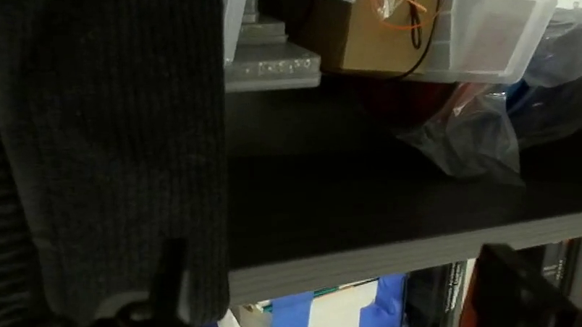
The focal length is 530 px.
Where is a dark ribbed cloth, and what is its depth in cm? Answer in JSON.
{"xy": [103, 16], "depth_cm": 19.6}
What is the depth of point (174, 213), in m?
0.254
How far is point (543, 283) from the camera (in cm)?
13.3
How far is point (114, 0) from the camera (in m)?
0.196
